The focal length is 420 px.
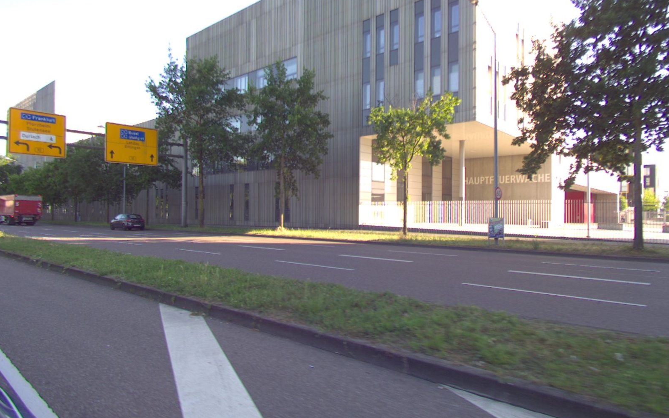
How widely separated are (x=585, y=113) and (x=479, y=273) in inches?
362

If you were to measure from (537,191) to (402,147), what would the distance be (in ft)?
82.2

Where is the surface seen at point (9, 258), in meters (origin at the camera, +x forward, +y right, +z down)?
(13.19, -9.90, 1.46)

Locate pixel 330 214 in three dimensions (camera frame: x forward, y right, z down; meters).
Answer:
(34.62, -0.32, 0.42)

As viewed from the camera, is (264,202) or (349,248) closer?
(349,248)

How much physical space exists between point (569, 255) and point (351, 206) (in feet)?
63.5

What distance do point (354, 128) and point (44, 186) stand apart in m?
50.5

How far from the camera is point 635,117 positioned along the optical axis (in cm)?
1499

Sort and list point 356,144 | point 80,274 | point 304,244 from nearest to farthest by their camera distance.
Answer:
point 80,274 → point 304,244 → point 356,144

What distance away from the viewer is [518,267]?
39.1ft

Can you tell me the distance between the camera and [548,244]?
20.2m

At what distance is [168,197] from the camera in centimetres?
5294

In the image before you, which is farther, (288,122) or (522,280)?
(288,122)

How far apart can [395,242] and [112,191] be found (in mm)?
42814

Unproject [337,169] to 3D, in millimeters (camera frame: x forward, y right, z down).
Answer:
(34196, 281, -3114)

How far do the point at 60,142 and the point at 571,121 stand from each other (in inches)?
1263

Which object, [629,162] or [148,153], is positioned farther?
[148,153]

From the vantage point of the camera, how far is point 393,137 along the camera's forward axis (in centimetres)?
2158

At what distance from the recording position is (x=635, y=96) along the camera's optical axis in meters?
16.1

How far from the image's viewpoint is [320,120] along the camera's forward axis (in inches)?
1099

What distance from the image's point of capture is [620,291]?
26.5 ft

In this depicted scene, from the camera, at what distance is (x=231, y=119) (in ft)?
121

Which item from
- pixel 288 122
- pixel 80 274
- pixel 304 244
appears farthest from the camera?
pixel 288 122
